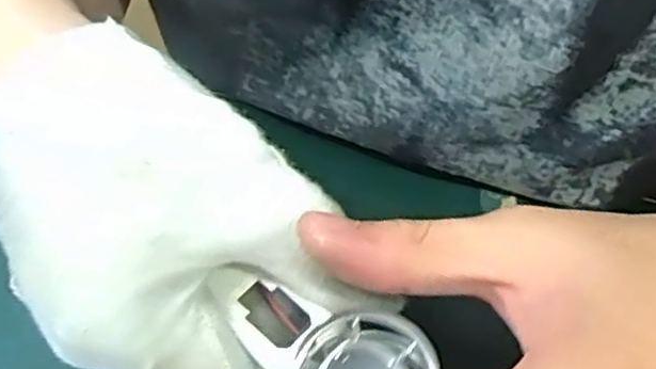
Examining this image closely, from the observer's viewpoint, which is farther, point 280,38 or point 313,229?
point 280,38

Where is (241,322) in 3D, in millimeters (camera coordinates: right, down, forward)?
(-23, 38, 201)

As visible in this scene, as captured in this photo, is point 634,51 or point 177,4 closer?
point 634,51

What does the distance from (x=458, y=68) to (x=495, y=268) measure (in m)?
0.098

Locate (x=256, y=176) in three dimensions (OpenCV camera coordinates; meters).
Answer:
(-0.018, -0.002, 0.195)

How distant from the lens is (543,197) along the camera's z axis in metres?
0.296

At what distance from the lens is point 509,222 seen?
185mm

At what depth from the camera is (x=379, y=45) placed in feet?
0.886

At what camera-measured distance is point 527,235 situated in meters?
0.182

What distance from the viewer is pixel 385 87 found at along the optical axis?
0.280 meters

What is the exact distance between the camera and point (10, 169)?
0.200m

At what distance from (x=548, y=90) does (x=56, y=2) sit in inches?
5.91

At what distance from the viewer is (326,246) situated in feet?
0.572

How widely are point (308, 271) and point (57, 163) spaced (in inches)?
2.76

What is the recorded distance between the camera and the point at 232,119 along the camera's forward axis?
19.9 centimetres

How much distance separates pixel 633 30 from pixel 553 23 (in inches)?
0.94

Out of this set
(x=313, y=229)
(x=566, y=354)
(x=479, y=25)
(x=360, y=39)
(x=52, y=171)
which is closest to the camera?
(x=566, y=354)

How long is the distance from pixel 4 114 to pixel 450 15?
0.136 meters

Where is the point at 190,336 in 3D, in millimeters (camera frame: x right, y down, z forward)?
(-34, 39, 188)

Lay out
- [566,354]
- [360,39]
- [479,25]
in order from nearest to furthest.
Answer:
1. [566,354]
2. [479,25]
3. [360,39]

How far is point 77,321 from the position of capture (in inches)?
7.33

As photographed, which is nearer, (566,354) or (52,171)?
(566,354)
